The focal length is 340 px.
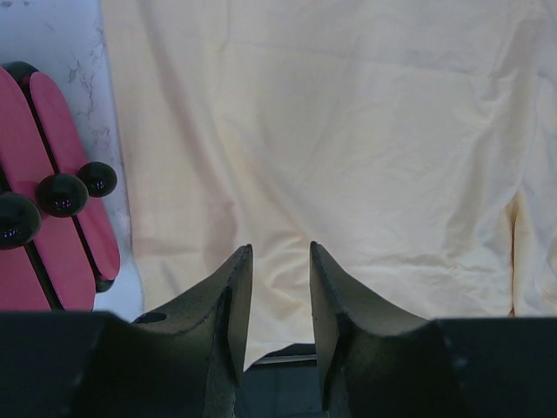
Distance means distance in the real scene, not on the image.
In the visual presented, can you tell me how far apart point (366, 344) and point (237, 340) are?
61 mm

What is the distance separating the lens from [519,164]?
1.258 feet

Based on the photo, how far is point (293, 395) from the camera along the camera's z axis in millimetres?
417

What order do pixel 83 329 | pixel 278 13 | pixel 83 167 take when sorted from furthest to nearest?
pixel 278 13
pixel 83 167
pixel 83 329

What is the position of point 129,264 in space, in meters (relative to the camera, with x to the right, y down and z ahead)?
(-0.158, 0.055, 0.347)

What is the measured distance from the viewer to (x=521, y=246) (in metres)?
0.390

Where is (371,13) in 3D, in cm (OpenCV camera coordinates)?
(8.3, -18.7, 32.1)

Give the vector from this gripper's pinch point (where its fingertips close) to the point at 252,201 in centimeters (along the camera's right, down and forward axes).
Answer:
(-3.0, -2.7, 20.1)

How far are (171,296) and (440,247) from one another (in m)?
0.309

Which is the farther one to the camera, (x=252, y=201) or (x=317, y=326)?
(x=252, y=201)

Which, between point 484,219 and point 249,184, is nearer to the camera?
point 249,184

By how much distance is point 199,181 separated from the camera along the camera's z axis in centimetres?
33.7

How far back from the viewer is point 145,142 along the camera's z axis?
31.9 centimetres

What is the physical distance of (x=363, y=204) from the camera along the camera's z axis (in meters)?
0.369

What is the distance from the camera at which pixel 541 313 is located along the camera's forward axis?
40.9 cm

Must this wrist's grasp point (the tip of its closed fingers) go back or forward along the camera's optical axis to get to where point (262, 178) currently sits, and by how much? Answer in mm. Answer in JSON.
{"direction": "forward", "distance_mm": 196}

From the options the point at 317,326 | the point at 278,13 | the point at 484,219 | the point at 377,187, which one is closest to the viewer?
the point at 317,326

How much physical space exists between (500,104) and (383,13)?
161mm

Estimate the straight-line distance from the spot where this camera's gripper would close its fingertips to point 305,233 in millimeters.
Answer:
220

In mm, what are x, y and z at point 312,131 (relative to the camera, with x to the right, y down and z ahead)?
(28, -78, 341)

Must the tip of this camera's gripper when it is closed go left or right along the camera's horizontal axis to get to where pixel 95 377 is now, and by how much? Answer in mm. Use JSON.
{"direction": "left", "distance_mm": 17}

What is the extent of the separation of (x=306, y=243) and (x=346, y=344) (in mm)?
305

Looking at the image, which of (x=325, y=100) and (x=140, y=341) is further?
(x=325, y=100)

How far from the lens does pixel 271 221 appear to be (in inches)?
14.12

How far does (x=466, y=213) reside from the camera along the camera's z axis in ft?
1.273

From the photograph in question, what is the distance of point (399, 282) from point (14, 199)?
1.208 feet

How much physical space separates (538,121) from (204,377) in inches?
17.67
